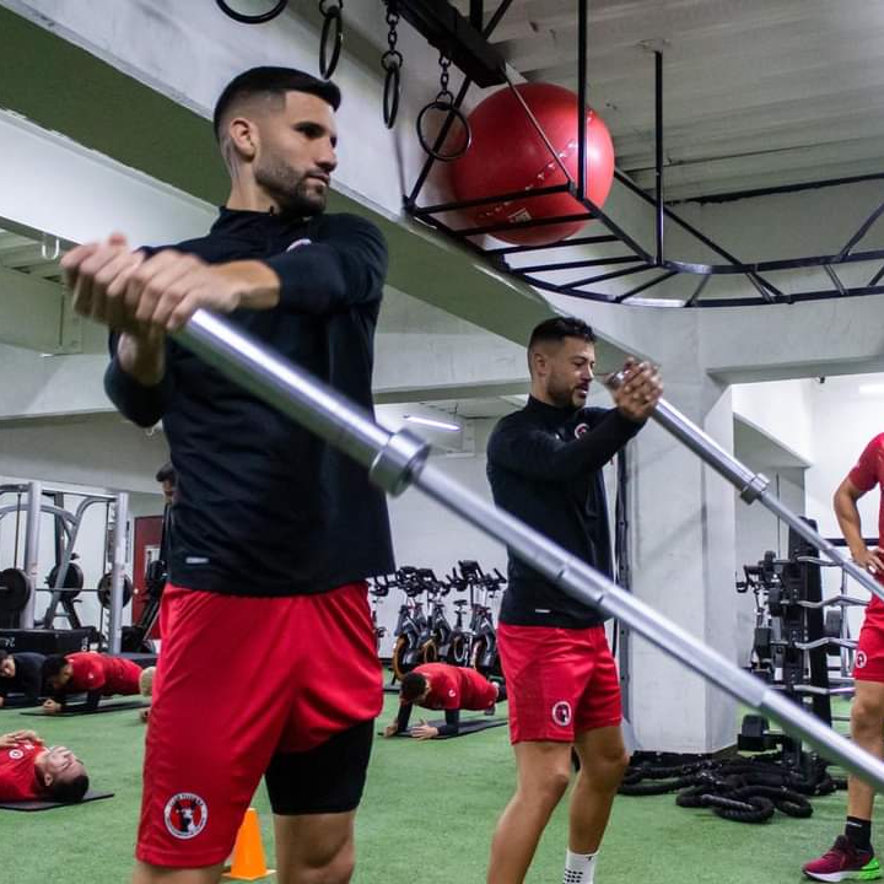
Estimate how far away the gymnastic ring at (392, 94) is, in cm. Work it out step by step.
Endpoints: (392, 49), (392, 128)
Actual span ~ 23.2 cm
Span in pixels = 128 - 49 = 79 px
Focal length ~ 1070 px
Distance from the camera = focal length * actual span / span in pixels = 1070 * 23.2 / 79 = 314.2 cm
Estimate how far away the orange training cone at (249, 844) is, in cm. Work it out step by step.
Endpoints: (253, 807), (231, 880)
Actual span ~ 22.6 cm
Span in pixels = sqrt((253 - 231)**2 + (880 - 807)**2) = 76 px
Distance from the camera = focal length * actual span / span in pixels = 1070 * 22.6 / 76 = 318.2 cm
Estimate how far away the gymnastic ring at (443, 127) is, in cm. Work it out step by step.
Endpoints: (443, 93), (443, 162)
Actual span ~ 22.2 cm
Span in pixels = 162 - 93 = 69 px
Distance from the camera = focal length * actual span / span in pixels = 1070 * 22.2 / 69 = 344.3 cm
